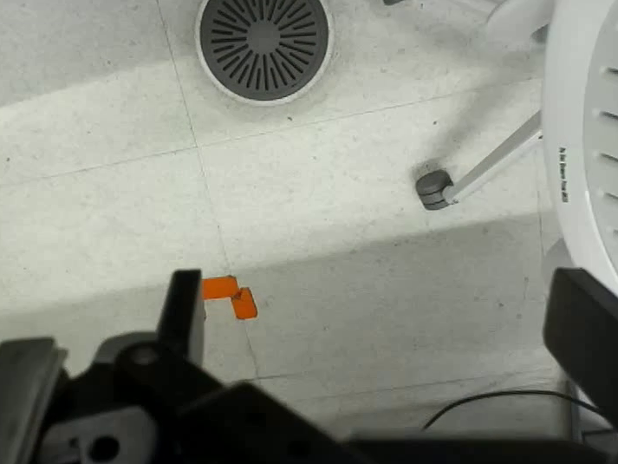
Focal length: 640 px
So how far away from us is the spot at pixel (x=538, y=401) in this picture?
a) 1.4m
b) 2.8m
-> a
Roughly how far is the round drain at (x=263, y=35) from the spot at pixel (x=538, y=401) in the actual scene?
a) 3.5m
b) 1.8m
c) 0.9m
d) 0.5m
-> c
Tell which is farther away: the spot at pixel (x=406, y=7) or the spot at pixel (x=65, y=446).
a) the spot at pixel (x=406, y=7)
b) the spot at pixel (x=65, y=446)
-> a
Which of these two is further from the camera: the spot at pixel (x=254, y=284), the round drain at (x=263, y=35)?
a) the spot at pixel (x=254, y=284)
b) the round drain at (x=263, y=35)
-> a
At what distance from the camera does the spot at pixel (x=333, y=339) appear?
a) 0.9m
b) 1.4m
-> b
What is the distance between the camera and the spot at pixel (x=515, y=389)?
a) 1.4m
b) 2.9m
c) 6.1m
d) 0.7m
-> a
